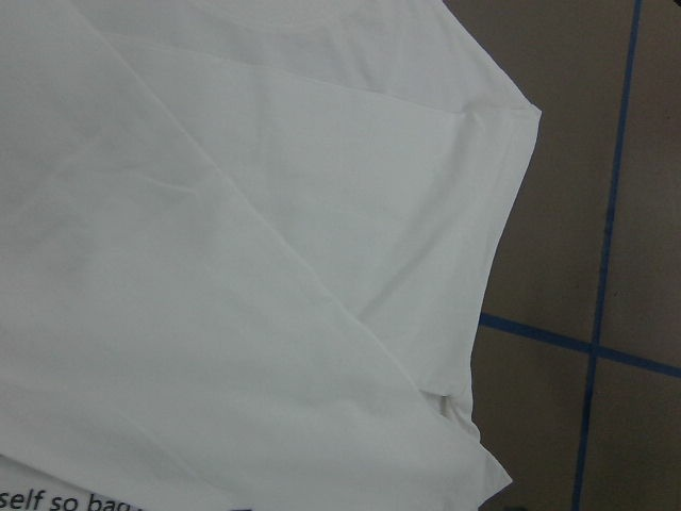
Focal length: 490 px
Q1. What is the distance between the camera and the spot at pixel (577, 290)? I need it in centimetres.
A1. 44.4

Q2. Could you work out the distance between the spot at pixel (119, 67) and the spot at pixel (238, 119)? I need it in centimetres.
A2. 6.9

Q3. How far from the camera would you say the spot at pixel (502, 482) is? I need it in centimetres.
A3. 36.8

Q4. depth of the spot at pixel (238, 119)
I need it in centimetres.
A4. 29.9

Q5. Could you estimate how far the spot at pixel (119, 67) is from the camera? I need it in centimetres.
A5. 26.9

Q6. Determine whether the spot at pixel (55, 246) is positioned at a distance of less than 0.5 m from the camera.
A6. Yes

